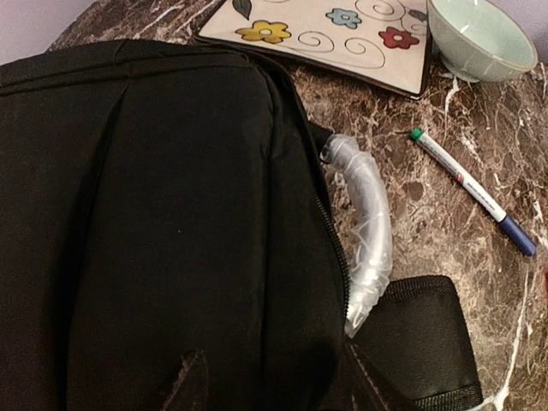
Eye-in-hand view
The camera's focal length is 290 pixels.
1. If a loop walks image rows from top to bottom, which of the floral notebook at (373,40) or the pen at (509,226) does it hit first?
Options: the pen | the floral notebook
the floral notebook
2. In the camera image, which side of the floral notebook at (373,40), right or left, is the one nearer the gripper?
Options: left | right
left
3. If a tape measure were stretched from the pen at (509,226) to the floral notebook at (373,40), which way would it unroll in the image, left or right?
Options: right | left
left
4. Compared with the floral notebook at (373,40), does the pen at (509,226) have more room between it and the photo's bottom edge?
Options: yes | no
no
